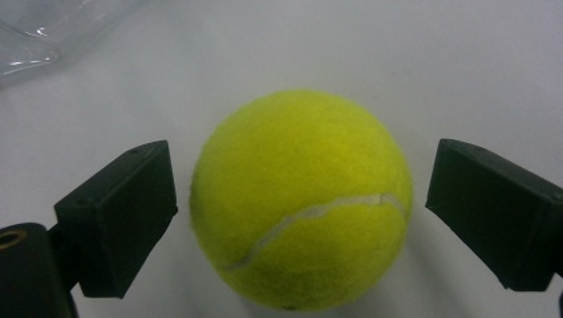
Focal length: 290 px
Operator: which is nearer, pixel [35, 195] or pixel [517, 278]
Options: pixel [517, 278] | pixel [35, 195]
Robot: pixel [517, 278]
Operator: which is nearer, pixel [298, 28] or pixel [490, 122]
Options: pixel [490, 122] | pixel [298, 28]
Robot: pixel [490, 122]
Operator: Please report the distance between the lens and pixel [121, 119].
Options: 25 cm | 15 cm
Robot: 15 cm
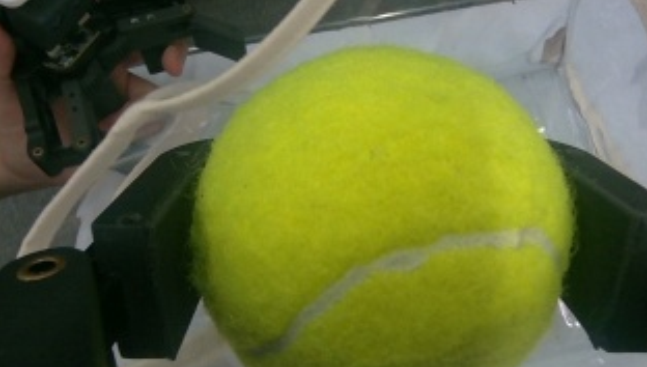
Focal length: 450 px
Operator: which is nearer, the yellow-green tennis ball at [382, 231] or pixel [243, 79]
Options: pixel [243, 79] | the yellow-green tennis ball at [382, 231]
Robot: the yellow-green tennis ball at [382, 231]
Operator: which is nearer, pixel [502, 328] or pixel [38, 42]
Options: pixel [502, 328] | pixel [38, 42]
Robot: pixel [502, 328]
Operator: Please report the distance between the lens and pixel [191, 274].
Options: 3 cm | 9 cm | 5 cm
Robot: 9 cm
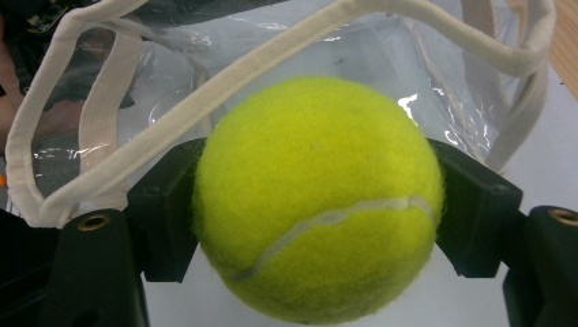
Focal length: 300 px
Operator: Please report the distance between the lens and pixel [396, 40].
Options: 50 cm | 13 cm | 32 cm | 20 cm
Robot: 32 cm
